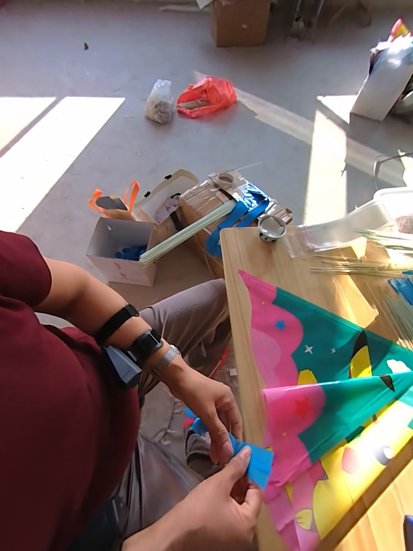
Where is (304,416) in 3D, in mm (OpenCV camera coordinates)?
(206, 297, 465)

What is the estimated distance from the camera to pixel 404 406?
18.89 inches

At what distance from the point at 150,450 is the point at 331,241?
0.72 m

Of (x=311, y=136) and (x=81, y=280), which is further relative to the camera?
(x=311, y=136)

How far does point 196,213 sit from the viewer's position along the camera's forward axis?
99.3 centimetres

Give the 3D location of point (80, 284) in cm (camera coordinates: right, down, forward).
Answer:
(-20.3, 1.5, 35.5)

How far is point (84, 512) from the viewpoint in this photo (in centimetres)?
29.0

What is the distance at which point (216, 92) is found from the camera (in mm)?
1893

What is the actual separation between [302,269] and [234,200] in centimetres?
50.9

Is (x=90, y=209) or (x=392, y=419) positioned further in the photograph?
(x=90, y=209)

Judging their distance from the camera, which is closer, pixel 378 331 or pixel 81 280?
pixel 81 280

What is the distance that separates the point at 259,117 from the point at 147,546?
261.7 cm

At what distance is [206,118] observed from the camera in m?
1.98

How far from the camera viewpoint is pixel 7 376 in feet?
0.59

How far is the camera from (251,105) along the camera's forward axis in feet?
7.18

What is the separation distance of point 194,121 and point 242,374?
2.04 metres

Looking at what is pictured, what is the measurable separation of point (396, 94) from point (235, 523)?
280.0cm

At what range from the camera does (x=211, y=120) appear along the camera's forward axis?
194.3cm

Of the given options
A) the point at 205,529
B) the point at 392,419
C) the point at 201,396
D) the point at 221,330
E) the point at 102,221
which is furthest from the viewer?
the point at 102,221

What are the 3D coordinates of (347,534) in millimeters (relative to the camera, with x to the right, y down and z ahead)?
(257, 473, 404)

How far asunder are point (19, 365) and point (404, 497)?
68.4cm

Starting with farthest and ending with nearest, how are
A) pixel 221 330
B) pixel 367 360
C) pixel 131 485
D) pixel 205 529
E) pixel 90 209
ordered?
pixel 90 209 → pixel 221 330 → pixel 367 360 → pixel 131 485 → pixel 205 529

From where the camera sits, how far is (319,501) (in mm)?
412
